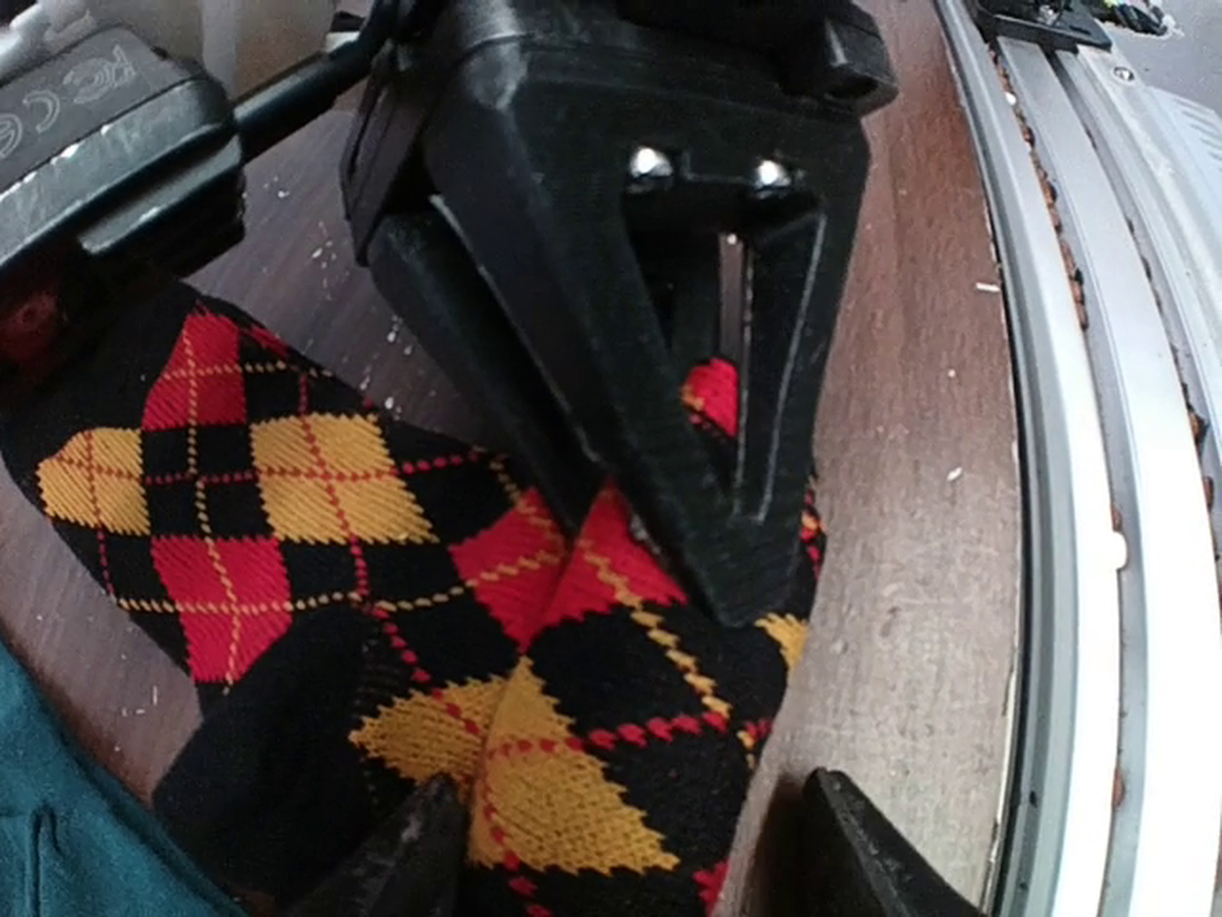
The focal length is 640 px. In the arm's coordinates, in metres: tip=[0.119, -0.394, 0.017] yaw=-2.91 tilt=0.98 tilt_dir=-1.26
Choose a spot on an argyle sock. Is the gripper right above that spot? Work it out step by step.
Argyle sock: pixel (384, 619)
Spot straight below the gripper: (634, 805)
Error right in the image ≈ -0.042 m
Error up in the image ≈ 0.030 m
Image right, in the arm's axes = (cos(yaw), sin(yaw)) = (cos(-2.91), sin(-2.91)) = (-0.973, -0.230)
Image up, in the arm's axes = (-sin(yaw), cos(yaw)) = (0.230, -0.973)
Move = error right * image right + error up * image up = -0.042 * (-0.973, -0.230) + 0.030 * (0.230, -0.973) = (0.048, -0.020) m
Goal = tip + move = (0.119, -0.394) + (0.048, -0.020) = (0.167, -0.414) m
Distance to move = sqrt(0.048^2 + (-0.020)^2) = 0.052 m
Lined up (within 0.02 m)? 0.052 >= 0.02, so no
